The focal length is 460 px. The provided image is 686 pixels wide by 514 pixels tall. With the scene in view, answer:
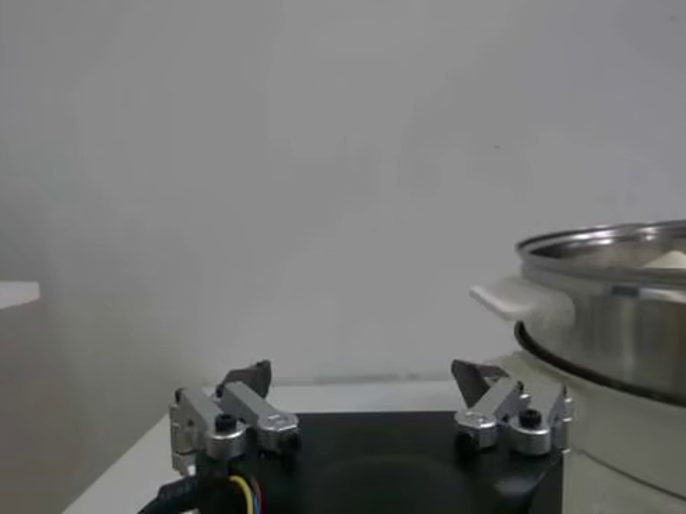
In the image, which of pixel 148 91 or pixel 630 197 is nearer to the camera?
pixel 630 197

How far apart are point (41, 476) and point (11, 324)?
280mm

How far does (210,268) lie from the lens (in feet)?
2.33

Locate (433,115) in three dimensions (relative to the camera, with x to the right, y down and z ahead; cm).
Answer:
(12.6, -19.7, 64.5)

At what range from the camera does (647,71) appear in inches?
23.83

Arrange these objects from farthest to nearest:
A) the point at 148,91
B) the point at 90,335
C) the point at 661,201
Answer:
the point at 90,335, the point at 148,91, the point at 661,201

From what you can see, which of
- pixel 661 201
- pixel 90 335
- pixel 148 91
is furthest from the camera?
pixel 90 335

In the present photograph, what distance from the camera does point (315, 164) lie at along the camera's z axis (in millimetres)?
673

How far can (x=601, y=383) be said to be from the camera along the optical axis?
263 millimetres

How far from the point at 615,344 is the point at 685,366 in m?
0.03

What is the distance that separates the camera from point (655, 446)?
24.7 cm

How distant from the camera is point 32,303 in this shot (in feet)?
2.49

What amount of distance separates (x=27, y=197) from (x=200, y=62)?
0.36m

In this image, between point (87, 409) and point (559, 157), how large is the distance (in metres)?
0.84

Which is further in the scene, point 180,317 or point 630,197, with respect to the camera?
point 180,317

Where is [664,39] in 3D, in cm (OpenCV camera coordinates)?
(41.3, -27.9, 59.8)

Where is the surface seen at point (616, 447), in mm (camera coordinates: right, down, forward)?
(159, 111, 266)

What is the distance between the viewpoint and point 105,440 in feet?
2.54

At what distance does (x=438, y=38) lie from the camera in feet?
2.07

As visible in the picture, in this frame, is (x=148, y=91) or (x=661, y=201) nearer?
(x=661, y=201)

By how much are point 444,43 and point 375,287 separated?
350 mm

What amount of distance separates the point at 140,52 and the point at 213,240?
0.986 ft

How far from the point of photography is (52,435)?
0.79m
